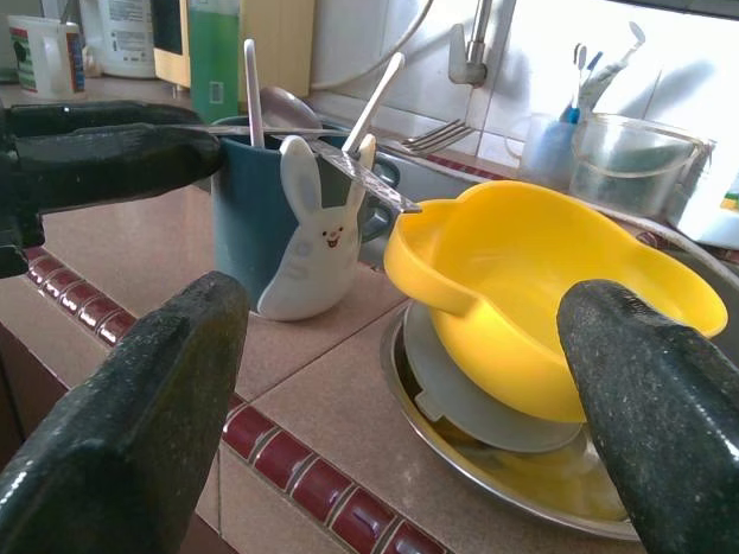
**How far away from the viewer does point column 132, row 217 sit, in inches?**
13.9 in

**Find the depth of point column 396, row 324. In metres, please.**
0.222 m

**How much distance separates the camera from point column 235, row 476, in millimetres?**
200 mm

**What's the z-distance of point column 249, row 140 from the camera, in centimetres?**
22.5 cm

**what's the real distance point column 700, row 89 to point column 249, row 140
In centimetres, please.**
54.2 cm

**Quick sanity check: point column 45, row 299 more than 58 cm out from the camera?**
Nope

